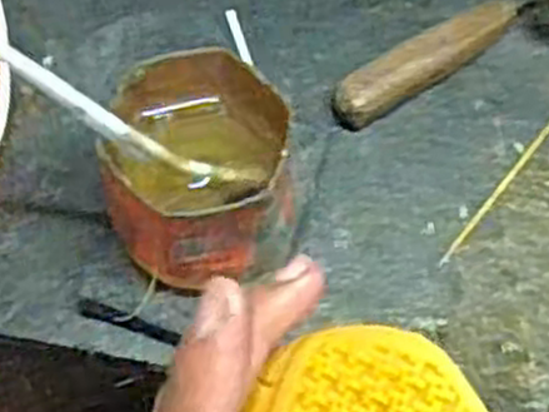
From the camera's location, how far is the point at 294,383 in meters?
0.268

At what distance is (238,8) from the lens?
0.535 metres

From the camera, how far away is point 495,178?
0.493 m

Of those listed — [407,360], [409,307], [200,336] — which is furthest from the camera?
[409,307]

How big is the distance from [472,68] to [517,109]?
33 millimetres

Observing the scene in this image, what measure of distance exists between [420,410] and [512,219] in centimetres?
25.2

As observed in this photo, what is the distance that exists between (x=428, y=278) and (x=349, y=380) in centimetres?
22.0

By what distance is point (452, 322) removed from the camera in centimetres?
45.9

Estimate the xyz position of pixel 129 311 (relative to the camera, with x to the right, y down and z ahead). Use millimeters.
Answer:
(-67, 48, 448)

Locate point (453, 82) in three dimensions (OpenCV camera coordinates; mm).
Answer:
(94, -64, 517)

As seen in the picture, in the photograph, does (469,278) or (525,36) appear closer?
(469,278)

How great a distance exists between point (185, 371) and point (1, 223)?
12.15 inches

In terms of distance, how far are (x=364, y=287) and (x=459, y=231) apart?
0.056 meters

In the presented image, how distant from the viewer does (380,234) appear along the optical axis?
1.584ft

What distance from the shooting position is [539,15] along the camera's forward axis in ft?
1.700

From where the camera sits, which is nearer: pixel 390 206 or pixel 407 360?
pixel 407 360

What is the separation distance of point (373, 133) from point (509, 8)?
96 millimetres

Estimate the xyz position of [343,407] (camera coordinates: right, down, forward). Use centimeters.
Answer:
(1.9, 5.4, 26.0)

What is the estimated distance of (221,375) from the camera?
202mm

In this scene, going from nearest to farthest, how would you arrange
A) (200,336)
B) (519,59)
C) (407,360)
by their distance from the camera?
1. (200,336)
2. (407,360)
3. (519,59)

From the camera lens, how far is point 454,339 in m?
0.456

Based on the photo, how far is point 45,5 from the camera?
0.534 metres
